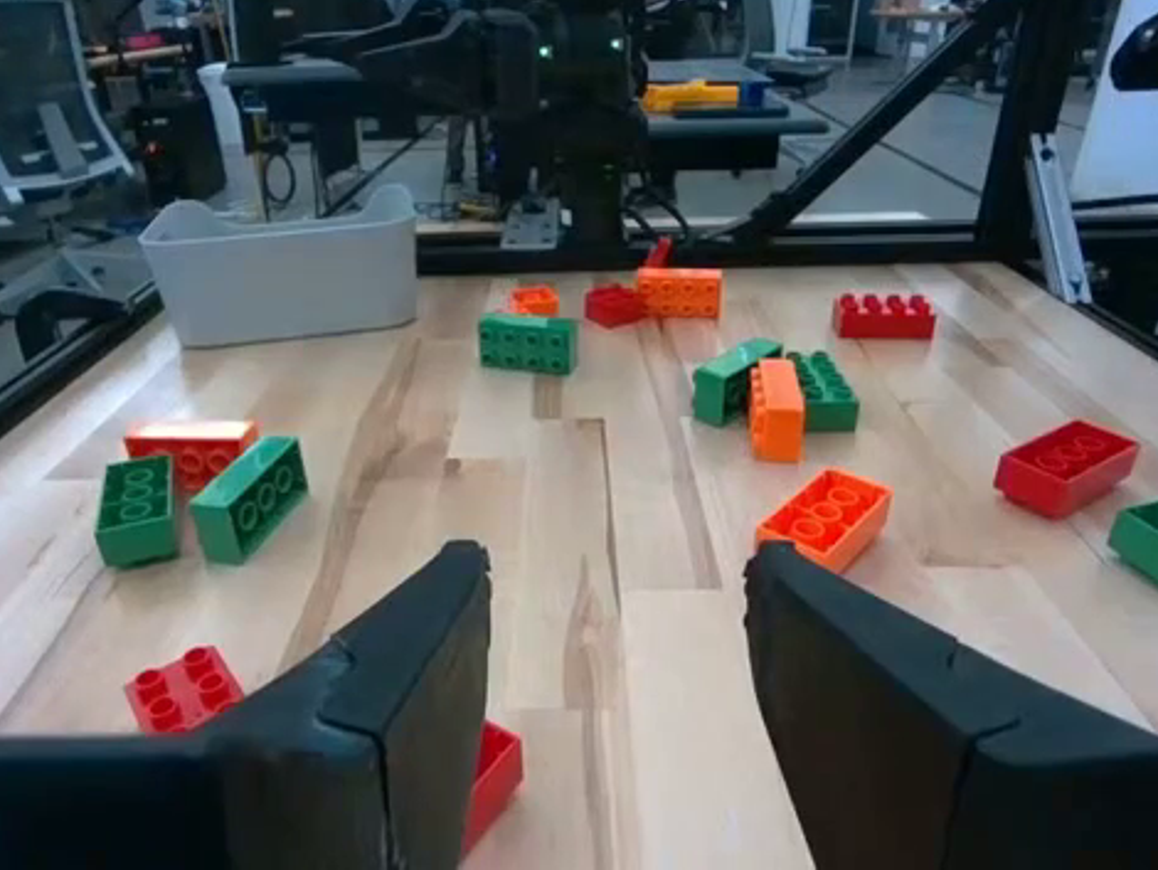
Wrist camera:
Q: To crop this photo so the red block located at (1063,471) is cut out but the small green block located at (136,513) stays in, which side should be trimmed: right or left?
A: right
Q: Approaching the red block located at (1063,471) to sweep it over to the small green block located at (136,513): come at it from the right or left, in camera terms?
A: right
